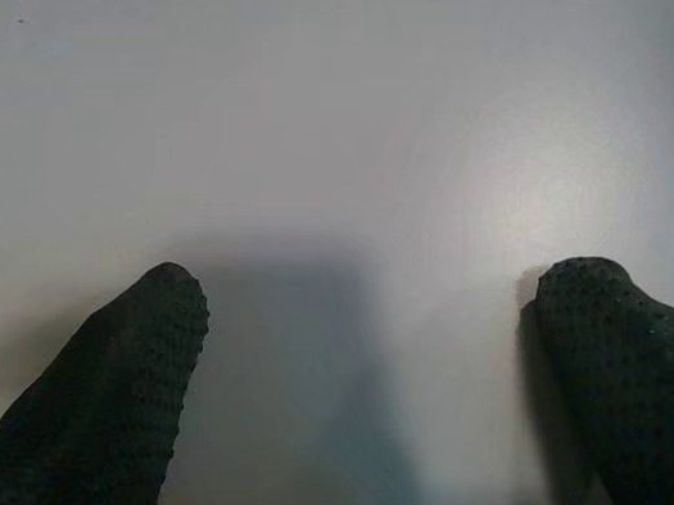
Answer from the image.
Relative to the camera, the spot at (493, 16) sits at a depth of 14 centimetres.
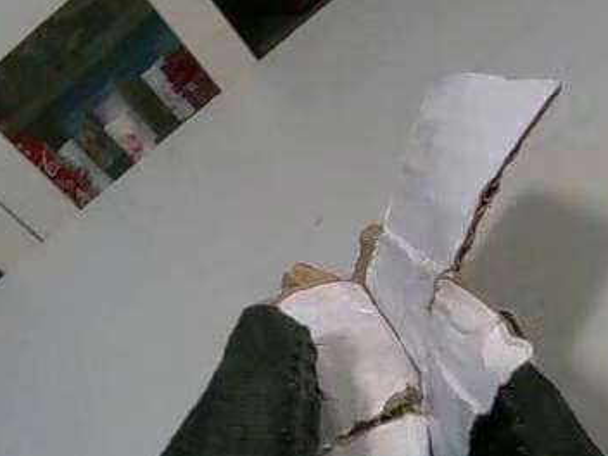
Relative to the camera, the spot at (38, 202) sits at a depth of 88 centimetres.
